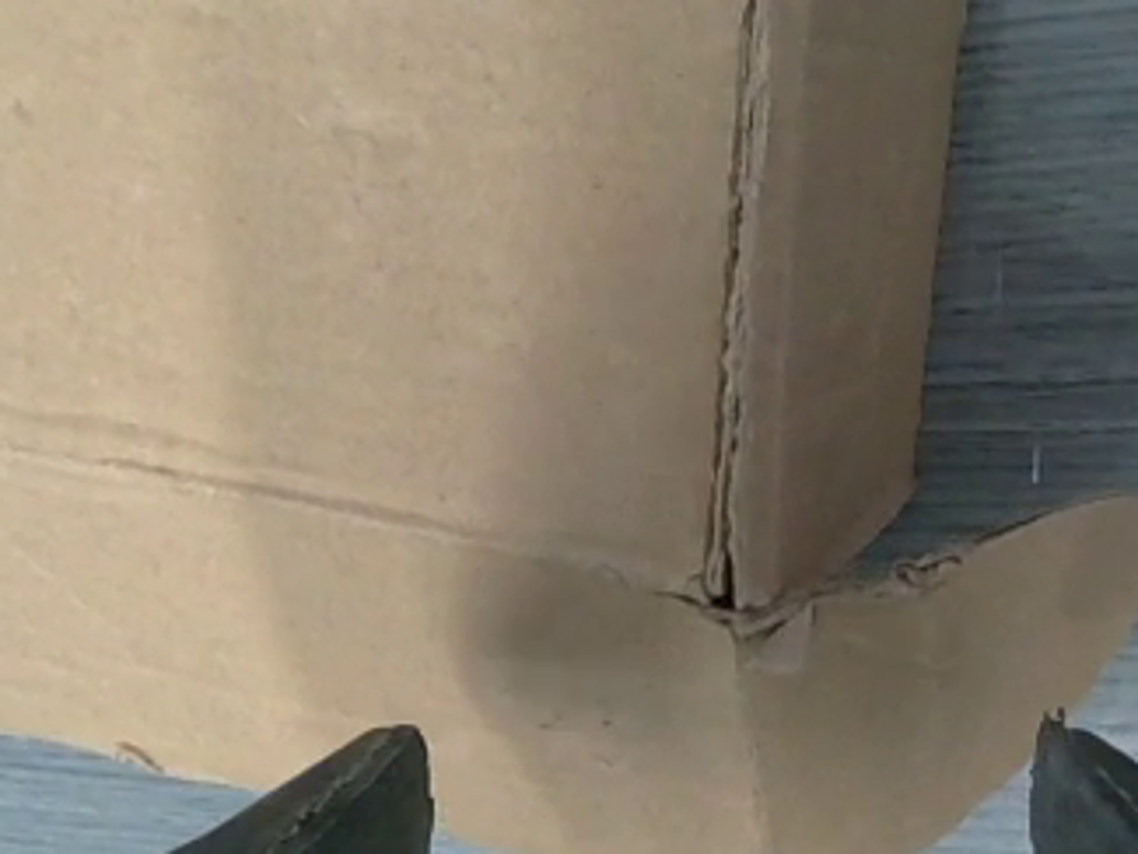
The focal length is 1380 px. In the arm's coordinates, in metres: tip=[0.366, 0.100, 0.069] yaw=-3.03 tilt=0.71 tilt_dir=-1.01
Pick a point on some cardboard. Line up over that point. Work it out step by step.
Cardboard: at (285, 215)
Going straight down, the gripper lands at: (720, 744)
Offset right in the image: about -0.046 m
Offset up in the image: about 0.056 m
Image right, in the arm's axes = (cos(yaw), sin(yaw)) = (cos(-3.03), sin(-3.03)) = (-0.994, -0.111)
Image up, in the arm's axes = (-sin(yaw), cos(yaw)) = (0.111, -0.994)
Move = offset right * image right + offset up * image up = -0.046 * (-0.994, -0.111) + 0.056 * (0.111, -0.994) = (0.052, -0.051) m
Goal = tip + move = (0.366, 0.100) + (0.052, -0.051) = (0.418, 0.049) m
Distance to move = sqrt(0.052^2 + (-0.051)^2) = 0.073 m
Lined up to begin with (within 0.02 m)? 0.073 >= 0.02, so no
